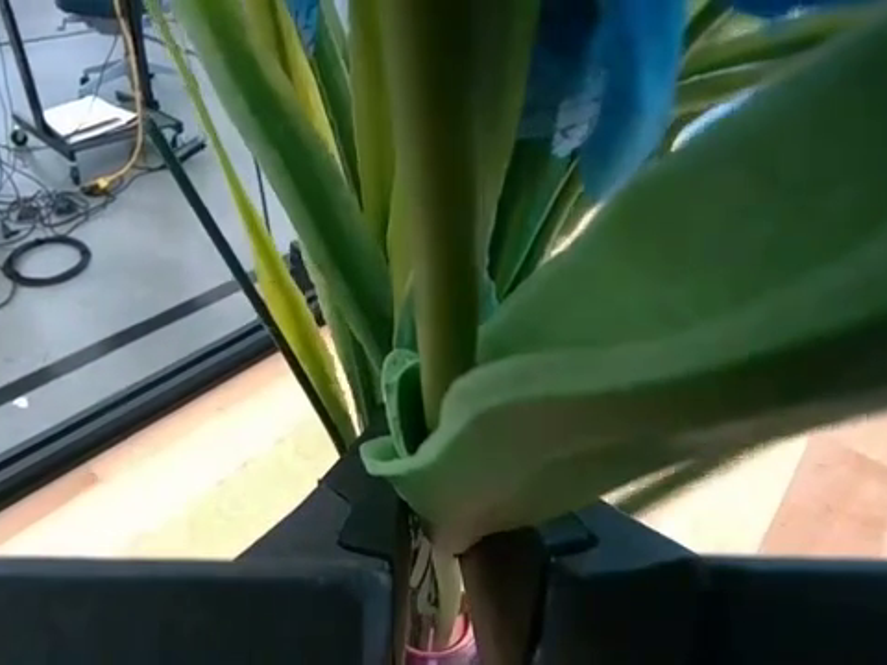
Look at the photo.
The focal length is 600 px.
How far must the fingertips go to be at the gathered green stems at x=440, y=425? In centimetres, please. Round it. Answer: ~4 centimetres
